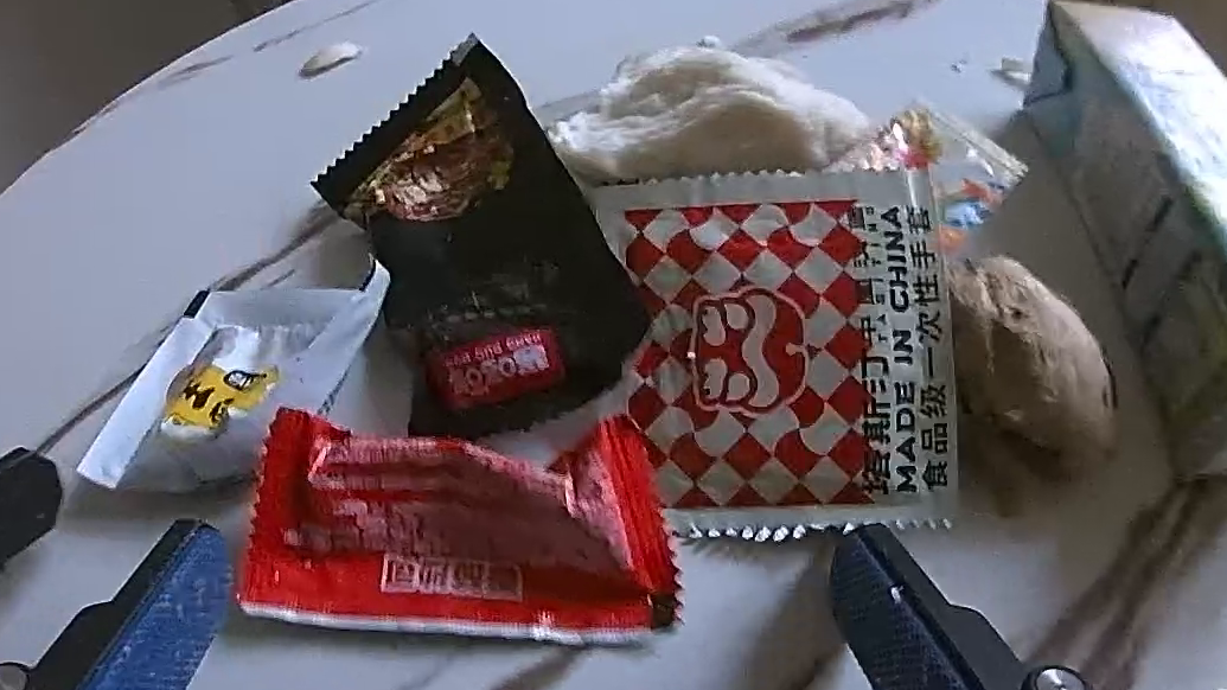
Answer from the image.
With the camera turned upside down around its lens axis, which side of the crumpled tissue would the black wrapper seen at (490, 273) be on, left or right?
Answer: right
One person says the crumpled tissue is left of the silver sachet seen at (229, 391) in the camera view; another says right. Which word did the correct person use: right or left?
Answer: right
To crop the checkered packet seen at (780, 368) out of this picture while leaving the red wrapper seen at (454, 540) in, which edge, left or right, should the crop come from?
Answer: right
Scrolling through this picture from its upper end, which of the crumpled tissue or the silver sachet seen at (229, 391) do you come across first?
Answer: the crumpled tissue
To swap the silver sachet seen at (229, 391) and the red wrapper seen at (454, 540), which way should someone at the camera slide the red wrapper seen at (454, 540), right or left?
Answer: left
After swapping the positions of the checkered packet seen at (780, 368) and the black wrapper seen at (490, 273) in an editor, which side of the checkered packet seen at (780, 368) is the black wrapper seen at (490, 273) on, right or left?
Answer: right
